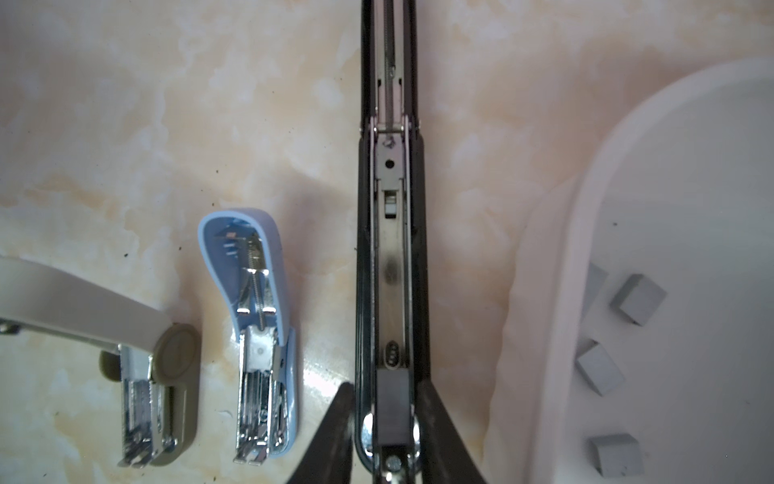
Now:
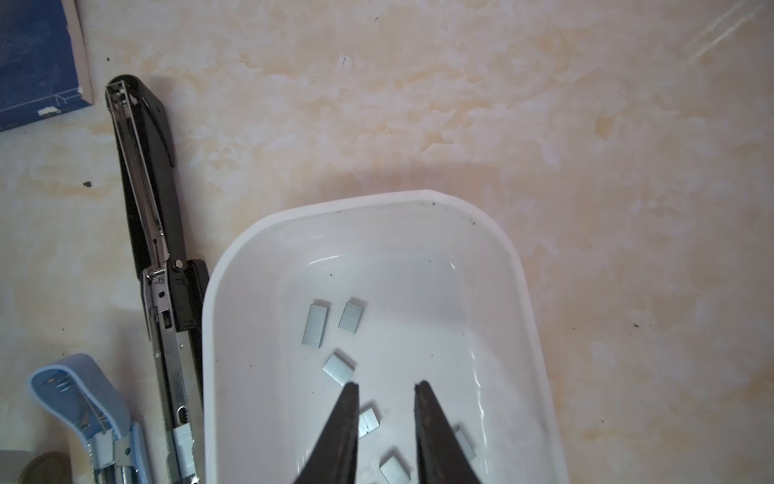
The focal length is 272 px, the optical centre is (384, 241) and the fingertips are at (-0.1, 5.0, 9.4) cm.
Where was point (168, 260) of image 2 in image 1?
[410, 116]
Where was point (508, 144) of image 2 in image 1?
out of view
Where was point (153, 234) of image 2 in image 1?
[379, 71]
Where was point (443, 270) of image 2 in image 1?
out of view
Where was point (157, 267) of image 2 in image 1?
[386, 121]
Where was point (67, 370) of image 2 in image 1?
[256, 228]
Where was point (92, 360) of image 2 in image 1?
[274, 225]
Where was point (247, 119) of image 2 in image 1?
out of view
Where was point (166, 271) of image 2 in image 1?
[405, 131]
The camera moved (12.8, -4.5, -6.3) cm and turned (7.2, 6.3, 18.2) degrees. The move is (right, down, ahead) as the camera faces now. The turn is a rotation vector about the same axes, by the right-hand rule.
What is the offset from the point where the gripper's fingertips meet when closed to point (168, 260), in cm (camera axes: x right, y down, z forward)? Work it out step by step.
Same point in image 1: (410, 116)
Lens distortion: small
Without the rotation = (410, 116) rotated by (-7.2, -6.3, -18.2) degrees = (347, 157)
Disparity in x = 347 - 168 = 179 px
Pixels from centre = 347 - 384 = -37 px
Depth = (focal length * move right - pixels from centre * move ahead) / disparity = (272 * 12.8 - (-37) * (-6.3)) / 179 = (3481.6 - 233.1) / 179 = 3248.5 / 179 = 18.1 cm
Right of the camera = (x - centre x) * depth / focal length = (168 - 384) * 18.1 / 272 = -14.4 cm
Down from the camera = (y - centre y) * depth / focal length = (260 - 241) * 18.1 / 272 = 1.3 cm
From the fingertips = (right, down, depth) - fingertips = (-14.4, 1.3, 18.1) - (-0.1, 5.0, 9.4) = (-14.3, -3.7, 8.7) cm
If I closed now, would that point be between the fingertips? no
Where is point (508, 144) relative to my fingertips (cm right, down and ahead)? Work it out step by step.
Same point in image 1: out of view, so can't triangulate
Depth by eye ~ 21.9 cm
Right of the camera ~ 10.0 cm
Down from the camera ~ -7.4 cm
From the fingertips = (right, down, depth) - fingertips = (10.0, -7.4, 21.9) - (-0.1, 5.0, 9.4) = (10.1, -12.4, 12.5) cm
If I closed now, would that point be between the fingertips? no
